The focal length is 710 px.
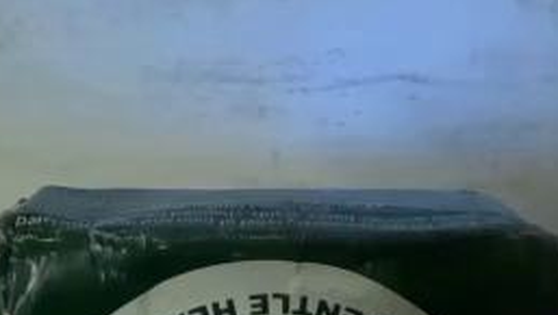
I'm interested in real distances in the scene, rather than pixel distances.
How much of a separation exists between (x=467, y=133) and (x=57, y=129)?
0.105m

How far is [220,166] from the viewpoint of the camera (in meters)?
0.182

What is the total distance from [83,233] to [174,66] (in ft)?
0.329

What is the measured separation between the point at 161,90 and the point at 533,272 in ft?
0.376

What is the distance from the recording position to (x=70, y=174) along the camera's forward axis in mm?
196

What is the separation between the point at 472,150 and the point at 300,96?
0.135 ft

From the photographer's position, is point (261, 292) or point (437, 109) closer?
point (261, 292)

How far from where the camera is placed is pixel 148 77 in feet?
0.555

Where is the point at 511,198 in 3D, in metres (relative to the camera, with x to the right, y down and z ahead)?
(0.055, 0.010, 0.169)

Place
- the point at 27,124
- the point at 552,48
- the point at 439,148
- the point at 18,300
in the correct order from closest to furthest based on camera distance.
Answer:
1. the point at 18,300
2. the point at 552,48
3. the point at 439,148
4. the point at 27,124

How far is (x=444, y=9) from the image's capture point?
0.143 meters

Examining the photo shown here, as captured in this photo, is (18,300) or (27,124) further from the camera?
(27,124)

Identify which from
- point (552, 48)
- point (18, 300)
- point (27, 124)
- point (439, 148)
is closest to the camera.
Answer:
point (18, 300)

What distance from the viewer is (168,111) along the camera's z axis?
17.5 cm

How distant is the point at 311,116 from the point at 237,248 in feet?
0.327

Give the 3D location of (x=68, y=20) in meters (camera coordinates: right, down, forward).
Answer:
(-0.049, -0.032, 0.164)

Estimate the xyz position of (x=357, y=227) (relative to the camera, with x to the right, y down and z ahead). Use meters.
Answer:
(0.008, 0.007, 0.076)

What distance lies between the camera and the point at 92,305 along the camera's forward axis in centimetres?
6.8

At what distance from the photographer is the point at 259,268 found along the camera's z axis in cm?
6.9

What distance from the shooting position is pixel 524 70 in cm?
14.8

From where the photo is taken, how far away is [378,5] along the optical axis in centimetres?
14.6

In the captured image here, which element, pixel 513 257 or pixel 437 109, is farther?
pixel 437 109
